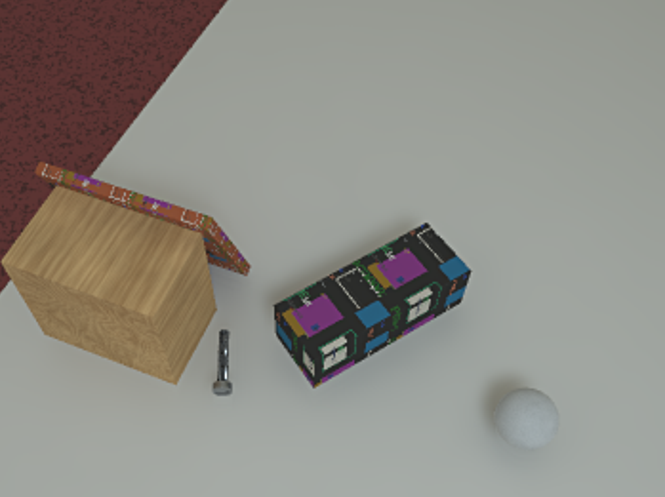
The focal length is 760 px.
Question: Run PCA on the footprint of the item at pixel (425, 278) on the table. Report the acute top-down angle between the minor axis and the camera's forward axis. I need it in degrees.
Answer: ~34 degrees

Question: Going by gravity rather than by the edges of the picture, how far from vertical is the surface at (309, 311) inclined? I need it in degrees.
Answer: ~90 degrees

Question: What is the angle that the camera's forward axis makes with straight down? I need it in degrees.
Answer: ~36 degrees

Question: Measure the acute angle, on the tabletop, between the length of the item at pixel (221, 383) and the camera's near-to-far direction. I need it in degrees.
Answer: ~5 degrees

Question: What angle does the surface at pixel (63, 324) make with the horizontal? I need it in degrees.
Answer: ~90 degrees

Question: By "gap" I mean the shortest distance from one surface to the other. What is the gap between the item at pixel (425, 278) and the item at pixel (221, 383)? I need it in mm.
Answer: ~36 millimeters

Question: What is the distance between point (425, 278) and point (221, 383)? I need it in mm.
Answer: ~168 millimeters

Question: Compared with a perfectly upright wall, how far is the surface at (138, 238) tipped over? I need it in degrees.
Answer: ~90 degrees

